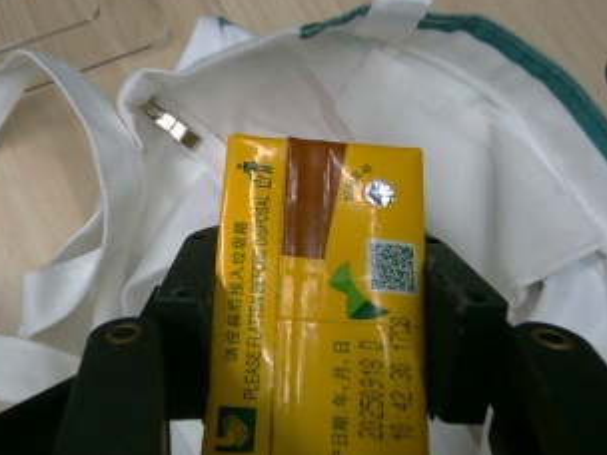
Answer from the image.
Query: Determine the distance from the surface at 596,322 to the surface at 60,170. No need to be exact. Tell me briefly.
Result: About 11in apart.
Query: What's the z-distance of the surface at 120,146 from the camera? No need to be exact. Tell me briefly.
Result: Close to 7in.
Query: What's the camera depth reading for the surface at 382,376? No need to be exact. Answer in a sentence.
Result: Its depth is about 3in.
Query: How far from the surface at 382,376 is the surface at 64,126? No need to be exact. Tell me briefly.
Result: Roughly 9in in a straight line.
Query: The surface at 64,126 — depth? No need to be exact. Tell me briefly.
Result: Estimated at 9in.
